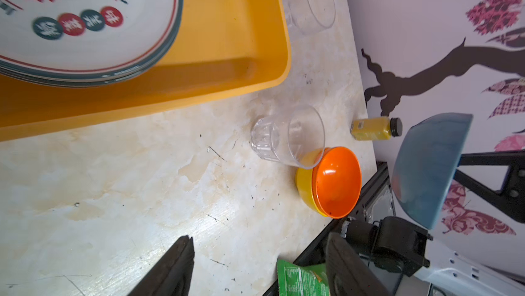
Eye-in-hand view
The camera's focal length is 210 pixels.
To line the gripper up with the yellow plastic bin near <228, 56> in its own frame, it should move 39 mm left and 39 mm up.
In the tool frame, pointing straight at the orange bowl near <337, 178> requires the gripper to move down.
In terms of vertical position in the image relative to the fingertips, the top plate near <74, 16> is further up.
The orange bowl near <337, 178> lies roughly 336 mm from the fingertips.
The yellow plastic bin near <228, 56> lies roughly 271 mm from the fingertips.
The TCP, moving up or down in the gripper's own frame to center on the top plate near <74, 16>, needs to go 89 mm up.
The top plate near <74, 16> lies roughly 232 mm from the fingertips.
